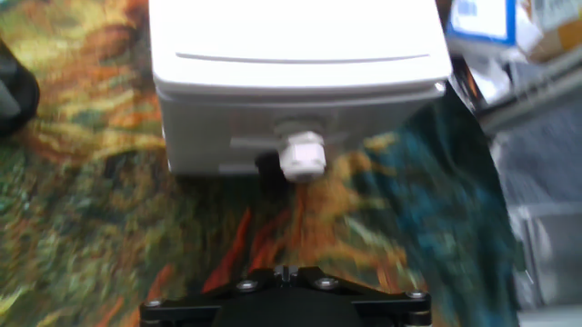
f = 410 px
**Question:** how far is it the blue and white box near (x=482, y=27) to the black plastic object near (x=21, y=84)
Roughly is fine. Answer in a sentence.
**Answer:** A straight line from the blue and white box near (x=482, y=27) to the black plastic object near (x=21, y=84) would be 47 cm long.

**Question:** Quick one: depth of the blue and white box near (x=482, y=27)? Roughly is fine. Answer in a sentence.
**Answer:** From the viewpoint of this photo, the blue and white box near (x=482, y=27) is 46 cm away.

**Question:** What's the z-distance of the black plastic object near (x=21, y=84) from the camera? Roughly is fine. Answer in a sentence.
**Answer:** The photo places the black plastic object near (x=21, y=84) at a depth of 36 cm.

